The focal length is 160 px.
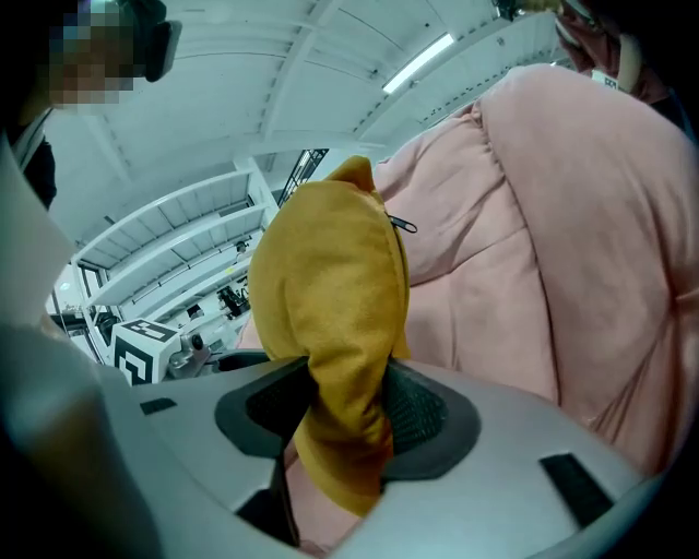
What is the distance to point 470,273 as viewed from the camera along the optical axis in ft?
0.57

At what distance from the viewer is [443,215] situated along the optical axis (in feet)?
0.62

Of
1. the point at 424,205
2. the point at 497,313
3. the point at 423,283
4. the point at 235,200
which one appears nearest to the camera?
the point at 497,313

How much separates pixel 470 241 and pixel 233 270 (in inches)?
60.00

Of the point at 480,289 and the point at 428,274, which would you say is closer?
the point at 480,289

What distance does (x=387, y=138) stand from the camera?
3675mm

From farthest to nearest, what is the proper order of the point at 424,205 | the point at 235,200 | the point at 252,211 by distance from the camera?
the point at 235,200 → the point at 252,211 → the point at 424,205

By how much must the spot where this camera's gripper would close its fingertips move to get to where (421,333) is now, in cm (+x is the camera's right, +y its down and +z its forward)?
(10.6, 2.3, 10.2)

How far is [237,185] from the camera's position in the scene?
1469 mm

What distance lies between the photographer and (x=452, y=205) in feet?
0.59

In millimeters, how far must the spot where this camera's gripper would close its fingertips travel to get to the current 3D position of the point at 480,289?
171

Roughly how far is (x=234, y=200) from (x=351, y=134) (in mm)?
2946

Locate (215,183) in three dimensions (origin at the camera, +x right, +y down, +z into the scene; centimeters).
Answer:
(-128.2, -90.8, 122.2)

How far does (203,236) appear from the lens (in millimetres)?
1192

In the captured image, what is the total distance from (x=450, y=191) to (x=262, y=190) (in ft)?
5.98

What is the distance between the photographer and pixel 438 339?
0.19 metres

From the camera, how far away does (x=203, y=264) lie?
590.9 cm

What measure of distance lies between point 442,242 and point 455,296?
7.1cm

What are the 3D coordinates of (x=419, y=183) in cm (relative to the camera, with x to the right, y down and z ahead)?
(10.1, -13.1, 20.3)

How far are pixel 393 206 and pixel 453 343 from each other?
0.673ft

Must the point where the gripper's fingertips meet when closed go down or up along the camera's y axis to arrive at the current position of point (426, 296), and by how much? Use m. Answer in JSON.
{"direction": "up", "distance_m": 0.027}

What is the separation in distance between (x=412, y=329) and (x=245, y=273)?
1.87 meters

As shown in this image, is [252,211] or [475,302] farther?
[252,211]

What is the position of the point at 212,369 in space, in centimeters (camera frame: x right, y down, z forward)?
(-14.2, 9.7, 13.1)

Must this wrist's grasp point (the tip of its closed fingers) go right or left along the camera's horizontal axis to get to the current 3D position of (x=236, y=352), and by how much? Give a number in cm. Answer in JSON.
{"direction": "left", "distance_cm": 13.7}

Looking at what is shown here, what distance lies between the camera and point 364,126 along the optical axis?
109.73 inches
